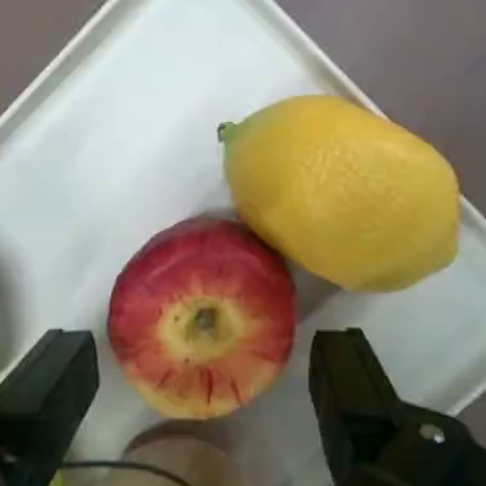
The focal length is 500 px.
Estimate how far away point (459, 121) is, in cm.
20.9
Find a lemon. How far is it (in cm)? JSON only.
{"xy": [341, 188], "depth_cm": 15.2}
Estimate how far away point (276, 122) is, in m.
0.168
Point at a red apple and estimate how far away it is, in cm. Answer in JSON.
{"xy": [202, 305], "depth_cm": 16.4}
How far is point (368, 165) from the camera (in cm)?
15.2
